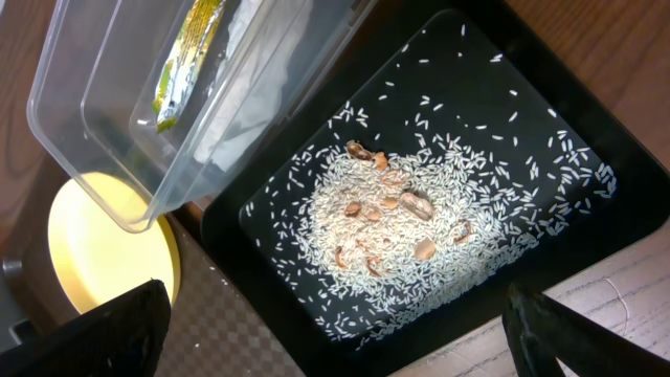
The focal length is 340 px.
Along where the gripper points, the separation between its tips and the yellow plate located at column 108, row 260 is 238 mm.
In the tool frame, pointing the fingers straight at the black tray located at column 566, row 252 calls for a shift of 150 mm right and 57 mm down.
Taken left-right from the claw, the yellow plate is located 254 mm left.
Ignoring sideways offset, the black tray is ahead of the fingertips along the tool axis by 108 mm.
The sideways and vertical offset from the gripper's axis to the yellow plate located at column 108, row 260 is 254 mm left and 162 mm down.
